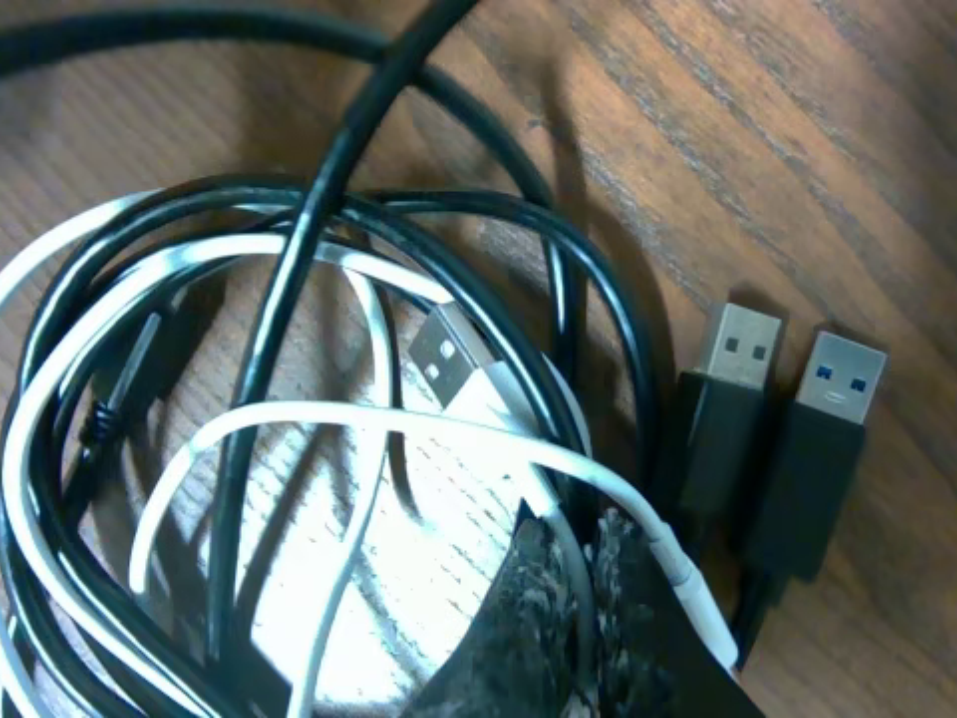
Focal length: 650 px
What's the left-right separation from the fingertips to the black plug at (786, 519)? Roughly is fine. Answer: 4 cm to the right
